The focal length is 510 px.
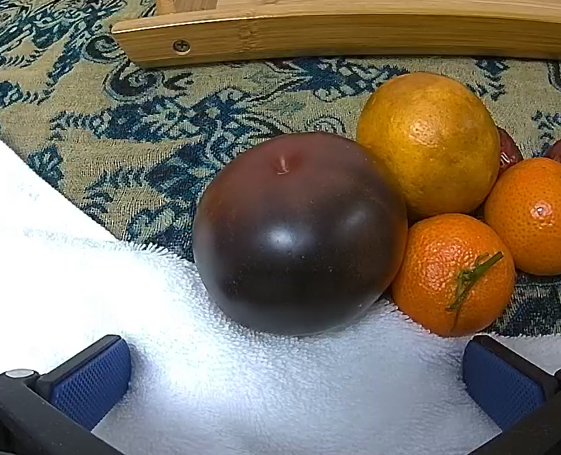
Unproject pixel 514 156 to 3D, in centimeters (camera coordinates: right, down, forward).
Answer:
(8.8, -2.6, 17.7)

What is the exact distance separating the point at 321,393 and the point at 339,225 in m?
0.049

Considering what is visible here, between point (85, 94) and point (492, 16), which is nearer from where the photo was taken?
point (492, 16)

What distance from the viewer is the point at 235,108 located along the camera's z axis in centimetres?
22.2

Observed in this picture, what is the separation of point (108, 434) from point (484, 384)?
107mm

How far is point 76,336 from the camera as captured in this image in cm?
15.3

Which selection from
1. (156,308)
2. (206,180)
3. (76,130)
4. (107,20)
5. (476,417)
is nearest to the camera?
(476,417)

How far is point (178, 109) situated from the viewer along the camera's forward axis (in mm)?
226

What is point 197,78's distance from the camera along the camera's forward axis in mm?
237

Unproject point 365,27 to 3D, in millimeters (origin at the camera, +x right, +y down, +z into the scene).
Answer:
(39, -92, 221)

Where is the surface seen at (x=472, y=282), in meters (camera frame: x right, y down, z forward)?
(0.057, 0.017, 0.146)

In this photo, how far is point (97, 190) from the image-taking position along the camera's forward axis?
0.202m

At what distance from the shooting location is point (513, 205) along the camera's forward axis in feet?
0.517

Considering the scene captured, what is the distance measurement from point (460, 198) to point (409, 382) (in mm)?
62

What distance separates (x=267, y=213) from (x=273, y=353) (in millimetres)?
43

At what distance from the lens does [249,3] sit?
0.854 ft

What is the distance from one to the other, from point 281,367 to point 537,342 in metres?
0.081

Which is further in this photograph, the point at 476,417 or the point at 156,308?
the point at 156,308

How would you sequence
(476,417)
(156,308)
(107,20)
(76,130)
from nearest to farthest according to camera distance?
(476,417) → (156,308) → (76,130) → (107,20)

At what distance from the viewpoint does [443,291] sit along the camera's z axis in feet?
0.483

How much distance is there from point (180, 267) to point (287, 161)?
0.165 ft

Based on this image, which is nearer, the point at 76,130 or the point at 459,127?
the point at 459,127

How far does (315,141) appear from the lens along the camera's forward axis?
153mm
